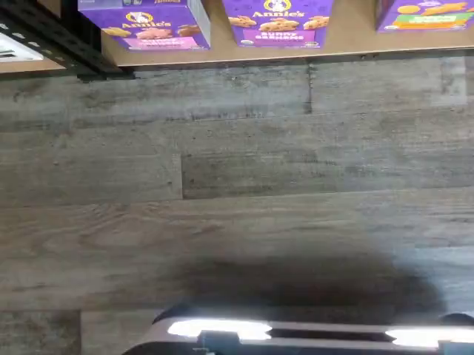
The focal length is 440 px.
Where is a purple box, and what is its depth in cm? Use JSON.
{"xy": [144, 25], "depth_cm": 61.0}
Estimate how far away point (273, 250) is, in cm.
79.3
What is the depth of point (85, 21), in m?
0.71
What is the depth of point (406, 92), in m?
0.78
